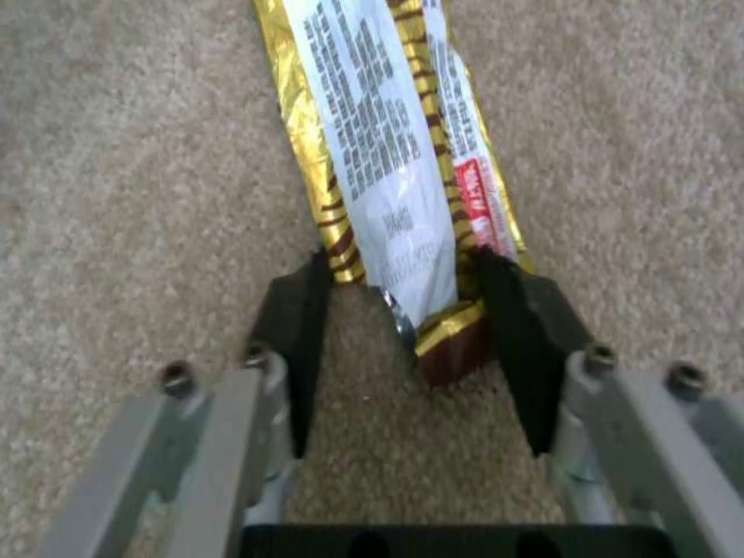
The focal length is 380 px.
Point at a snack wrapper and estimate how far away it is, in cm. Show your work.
Position in the image: (404, 215)
Opposite edges: (310, 204), (490, 146)
Span in the image = √((490 − 310)² + (204 − 146)²) = 189 px
Real span ≈ 6.0 cm
Depth = focal length × real span / span in the image = 380 × 6.0 / 189 = 12.1 cm
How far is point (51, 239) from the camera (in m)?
0.13
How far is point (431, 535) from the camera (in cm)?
5.0
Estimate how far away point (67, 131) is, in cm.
13.6
